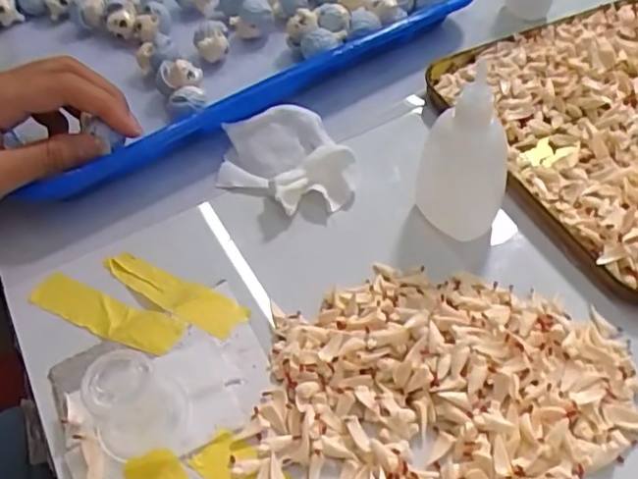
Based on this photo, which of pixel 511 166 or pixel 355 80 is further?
pixel 355 80

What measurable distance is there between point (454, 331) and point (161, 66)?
0.248 meters

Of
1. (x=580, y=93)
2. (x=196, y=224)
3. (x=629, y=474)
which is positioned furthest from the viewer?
(x=580, y=93)

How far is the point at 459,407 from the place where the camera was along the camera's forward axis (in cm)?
24.5

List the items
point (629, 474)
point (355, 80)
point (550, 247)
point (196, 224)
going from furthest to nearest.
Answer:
point (355, 80), point (196, 224), point (550, 247), point (629, 474)

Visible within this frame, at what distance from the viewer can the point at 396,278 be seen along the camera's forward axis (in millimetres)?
292

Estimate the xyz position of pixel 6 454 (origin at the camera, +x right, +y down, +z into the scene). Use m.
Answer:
(-0.221, 0.152, 0.423)

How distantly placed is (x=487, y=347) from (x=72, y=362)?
7.38 inches

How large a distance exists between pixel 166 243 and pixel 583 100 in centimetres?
25.9

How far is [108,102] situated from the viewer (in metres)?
0.318

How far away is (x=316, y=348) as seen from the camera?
26.5cm

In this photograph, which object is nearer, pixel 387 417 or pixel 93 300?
pixel 387 417

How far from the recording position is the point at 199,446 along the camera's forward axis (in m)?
0.245

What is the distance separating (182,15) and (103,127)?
161 mm

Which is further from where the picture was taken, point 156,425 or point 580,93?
point 580,93

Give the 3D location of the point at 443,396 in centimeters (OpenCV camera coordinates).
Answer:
(5.1, 6.5, 24.8)

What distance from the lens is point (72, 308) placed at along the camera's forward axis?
29.6 cm

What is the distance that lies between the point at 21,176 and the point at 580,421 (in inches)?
11.40

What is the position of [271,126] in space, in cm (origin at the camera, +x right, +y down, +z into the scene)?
(-2.8, -6.7, 35.5)

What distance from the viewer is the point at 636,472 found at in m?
0.234

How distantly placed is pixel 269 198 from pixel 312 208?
0.084ft

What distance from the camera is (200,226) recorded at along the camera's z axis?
32.3 centimetres

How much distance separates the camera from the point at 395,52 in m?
0.407
